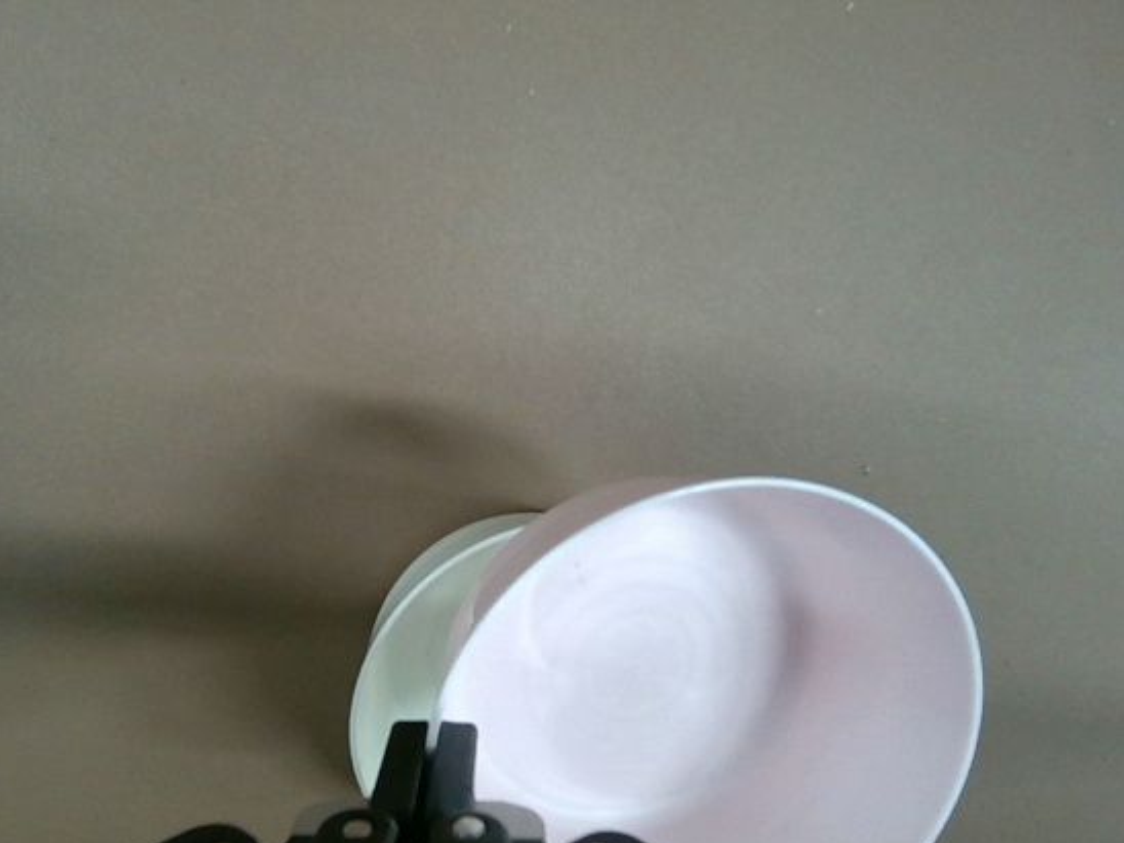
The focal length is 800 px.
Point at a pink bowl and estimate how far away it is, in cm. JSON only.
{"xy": [723, 679], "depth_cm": 20.0}
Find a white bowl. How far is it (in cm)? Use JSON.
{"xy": [425, 618], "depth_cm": 24.1}
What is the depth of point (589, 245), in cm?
23.9
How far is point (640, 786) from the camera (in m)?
0.20
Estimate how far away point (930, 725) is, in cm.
17.2
